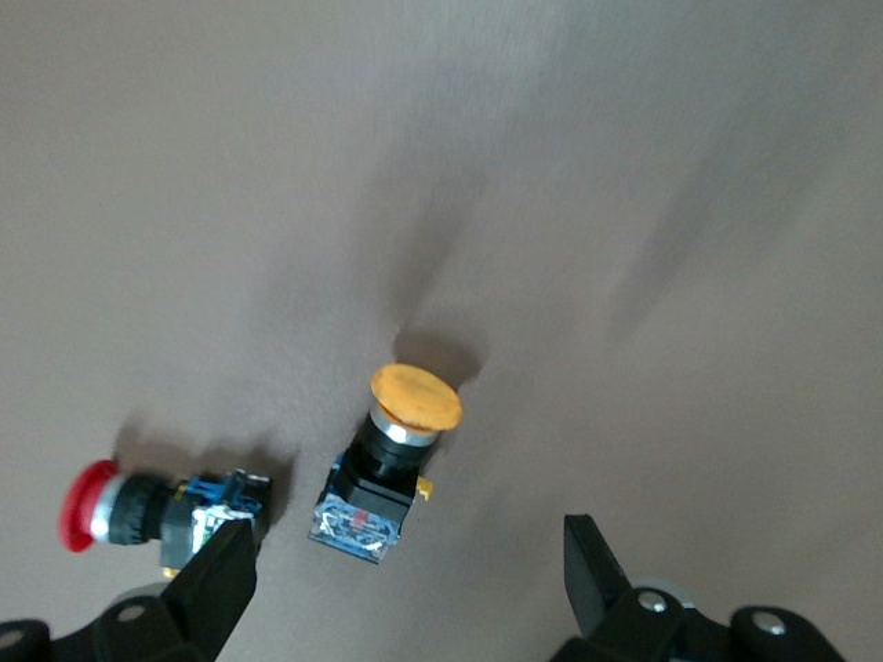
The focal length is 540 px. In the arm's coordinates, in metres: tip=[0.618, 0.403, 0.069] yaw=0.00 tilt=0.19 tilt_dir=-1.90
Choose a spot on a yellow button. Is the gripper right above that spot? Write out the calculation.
Yellow button: pixel (387, 455)
Going straight down, the gripper lands at: (422, 451)
Error right in the image ≈ -0.014 m
Error up in the image ≈ -0.001 m
Image right, in the arm's axes = (cos(yaw), sin(yaw)) = (cos(0.00), sin(0.00)) = (1.000, 0.000)
Image up, in the arm's axes = (-sin(yaw), cos(yaw)) = (0.000, 1.000)
Move = error right * image right + error up * image up = -0.014 * (1.000, 0.000) + (-0.001) * (0.000, 1.000) = (-0.014, -0.001) m
New position = tip + move = (0.618, 0.403) + (-0.014, -0.001) = (0.604, 0.402) m
Length of the move = sqrt((-0.014)^2 + (-0.001)^2) = 0.014 m
Lined up (within 0.02 m)? 0.014 < 0.02, so yes
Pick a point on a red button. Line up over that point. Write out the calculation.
Red button: pixel (151, 505)
Going straight down, the gripper lands at: (422, 451)
Error right in the image ≈ -0.116 m
Error up in the image ≈ -0.028 m
Image right, in the arm's axes = (cos(yaw), sin(yaw)) = (cos(0.00), sin(0.00)) = (1.000, 0.000)
Image up, in the arm's axes = (-sin(yaw), cos(yaw)) = (0.000, 1.000)
Move = error right * image right + error up * image up = -0.116 * (1.000, 0.000) + (-0.028) * (0.000, 1.000) = (-0.116, -0.028) m
New position = tip + move = (0.618, 0.403) + (-0.116, -0.028) = (0.502, 0.375) m
Length of the move = sqrt((-0.116)^2 + (-0.028)^2) = 0.119 m
Lined up already (within 0.02 m)? 0.119 >= 0.02, so no
